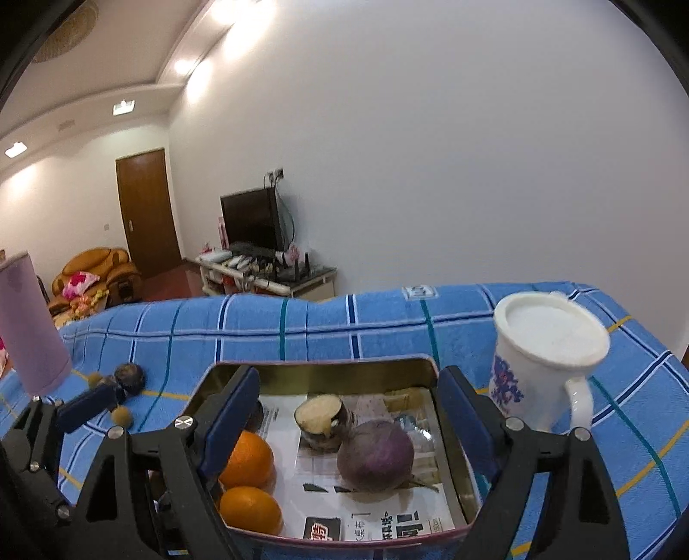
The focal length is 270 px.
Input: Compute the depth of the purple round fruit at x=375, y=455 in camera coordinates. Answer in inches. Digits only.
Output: 5.3
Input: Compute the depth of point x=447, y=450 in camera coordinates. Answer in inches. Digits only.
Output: 6.4
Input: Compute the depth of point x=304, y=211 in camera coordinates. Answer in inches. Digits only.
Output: 64.0
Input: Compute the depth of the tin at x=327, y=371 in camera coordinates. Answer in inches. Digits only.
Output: 8.8
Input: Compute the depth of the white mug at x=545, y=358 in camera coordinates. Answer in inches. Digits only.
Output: 4.8
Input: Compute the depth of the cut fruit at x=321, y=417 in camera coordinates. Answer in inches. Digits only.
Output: 6.6
